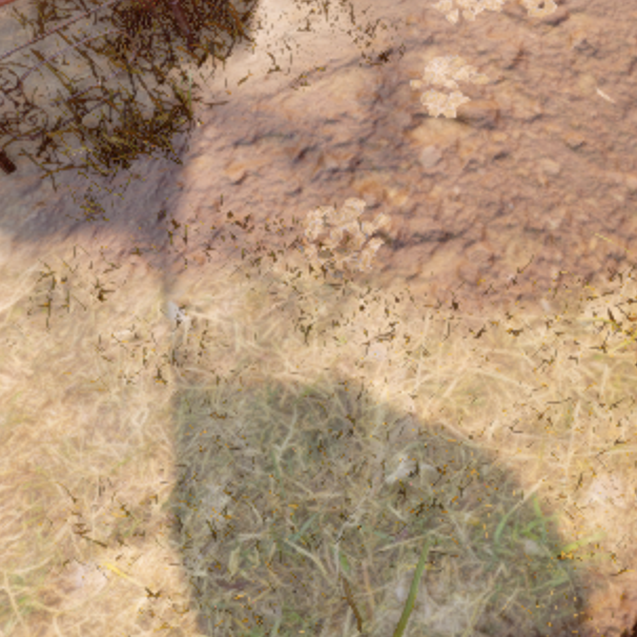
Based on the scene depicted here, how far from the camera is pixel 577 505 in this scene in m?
4.00

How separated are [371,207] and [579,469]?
2.55 m

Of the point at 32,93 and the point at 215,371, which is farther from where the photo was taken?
the point at 32,93

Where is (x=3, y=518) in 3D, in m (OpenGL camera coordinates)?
(-1.95, -1.26, -4.82)

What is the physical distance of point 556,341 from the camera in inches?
182

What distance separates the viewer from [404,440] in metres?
4.42

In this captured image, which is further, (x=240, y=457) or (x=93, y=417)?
(x=93, y=417)

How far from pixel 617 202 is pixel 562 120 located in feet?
2.86

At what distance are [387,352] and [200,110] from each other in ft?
9.67

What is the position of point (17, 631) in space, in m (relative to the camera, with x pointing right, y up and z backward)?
(-1.71, -1.83, -4.46)

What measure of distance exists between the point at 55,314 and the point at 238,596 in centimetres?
255

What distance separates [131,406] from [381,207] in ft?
7.62

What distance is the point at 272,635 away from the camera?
406cm

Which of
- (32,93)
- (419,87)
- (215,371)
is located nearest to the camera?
(215,371)

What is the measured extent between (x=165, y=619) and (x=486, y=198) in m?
3.58

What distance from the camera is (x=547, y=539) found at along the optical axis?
3.93 meters

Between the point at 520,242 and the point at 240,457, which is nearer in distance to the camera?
the point at 240,457

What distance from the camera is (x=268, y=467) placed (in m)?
4.52

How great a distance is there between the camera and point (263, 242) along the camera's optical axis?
17.6 feet

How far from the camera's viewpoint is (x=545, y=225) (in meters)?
4.97

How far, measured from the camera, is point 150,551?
4.45 m

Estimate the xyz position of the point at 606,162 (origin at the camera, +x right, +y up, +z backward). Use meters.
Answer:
(2.38, 1.29, -5.16)

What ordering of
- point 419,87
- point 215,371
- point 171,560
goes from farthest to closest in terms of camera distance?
point 419,87 → point 215,371 → point 171,560
